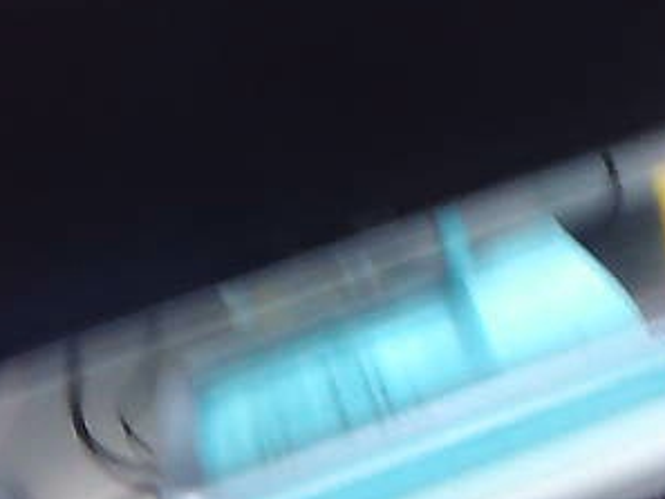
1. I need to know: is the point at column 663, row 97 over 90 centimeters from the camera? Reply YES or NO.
NO
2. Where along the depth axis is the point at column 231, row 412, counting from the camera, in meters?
0.591 meters
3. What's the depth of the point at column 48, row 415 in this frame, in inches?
27.7 inches
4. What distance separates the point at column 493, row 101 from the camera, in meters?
0.495 meters
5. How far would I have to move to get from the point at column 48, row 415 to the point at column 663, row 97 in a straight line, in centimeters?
44.8 centimeters
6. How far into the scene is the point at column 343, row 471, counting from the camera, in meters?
0.493 meters
